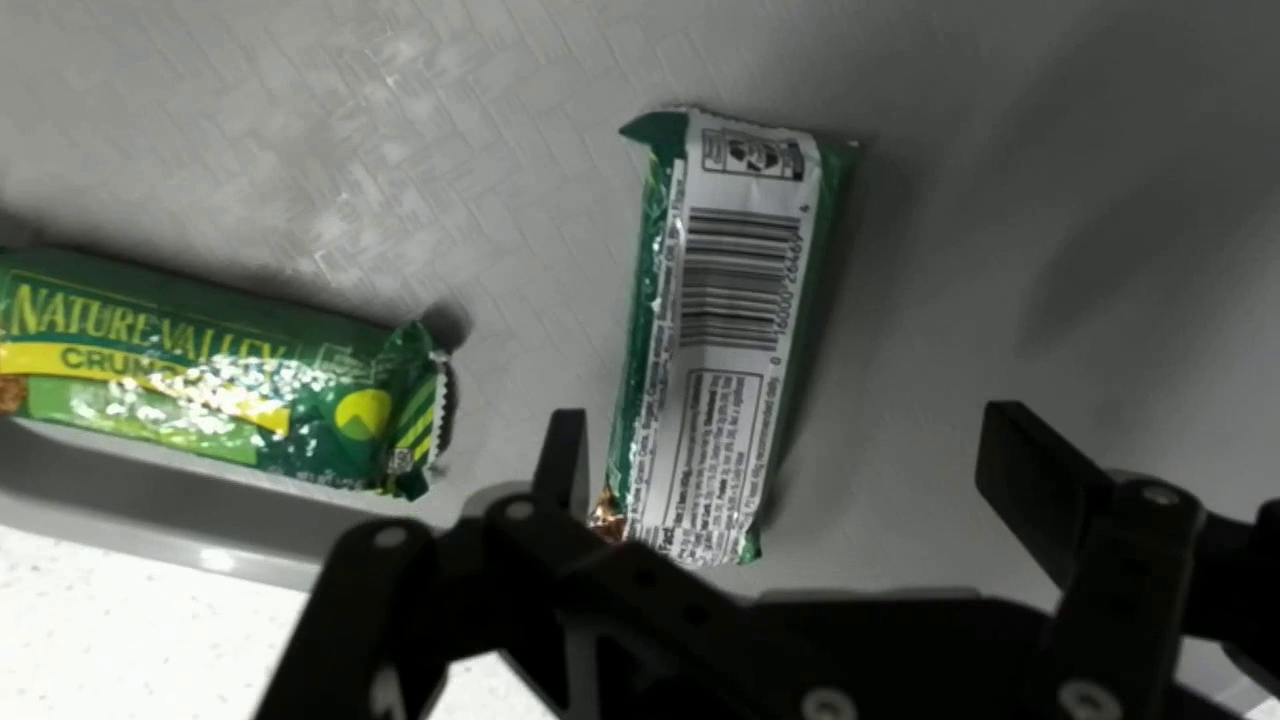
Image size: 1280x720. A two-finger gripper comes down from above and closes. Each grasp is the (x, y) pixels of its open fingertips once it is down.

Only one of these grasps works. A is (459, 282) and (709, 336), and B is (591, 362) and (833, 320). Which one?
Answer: B

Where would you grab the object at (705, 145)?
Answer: [[581, 326], [826, 368]]

